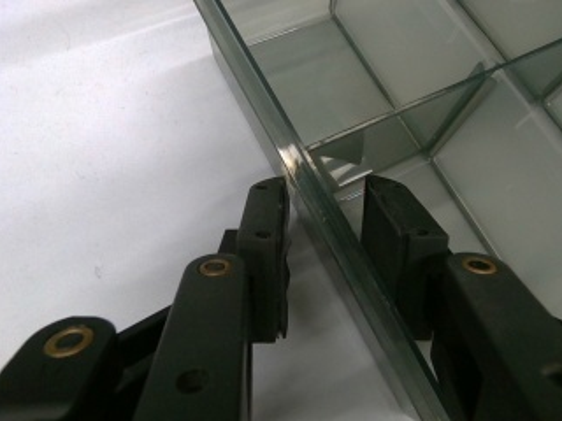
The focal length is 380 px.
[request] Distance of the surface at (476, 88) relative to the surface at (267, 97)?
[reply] The actual distance between the surface at (267, 97) and the surface at (476, 88) is close to 0.049 m.
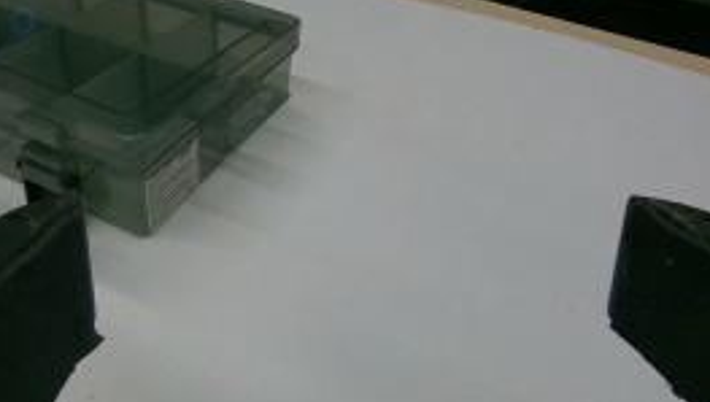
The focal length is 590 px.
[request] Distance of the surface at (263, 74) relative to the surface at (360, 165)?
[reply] The actual distance between the surface at (360, 165) and the surface at (263, 74) is close to 0.063 m.
